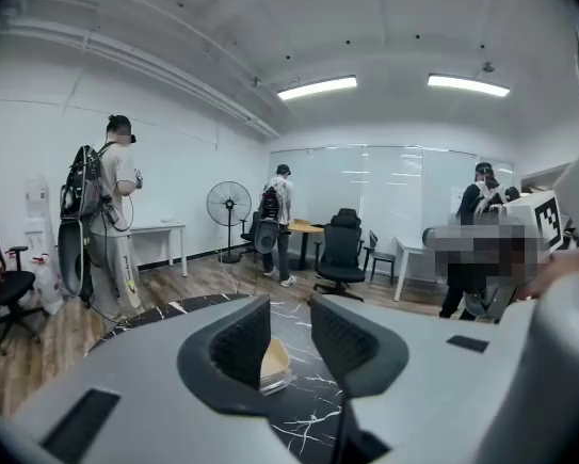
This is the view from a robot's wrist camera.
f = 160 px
<question>the depth at the point at (x=354, y=229)?
[1] 4.1 feet
[2] 6.7 feet</question>
<answer>[2] 6.7 feet</answer>
<question>the depth at the point at (x=159, y=121)?
[1] 5.2 feet
[2] 3.7 feet</question>
<answer>[1] 5.2 feet</answer>
<question>the depth at the point at (x=358, y=149)?
[1] 12.9 feet
[2] 8.7 feet
[3] 5.8 feet
[4] 3.9 feet</question>
<answer>[2] 8.7 feet</answer>
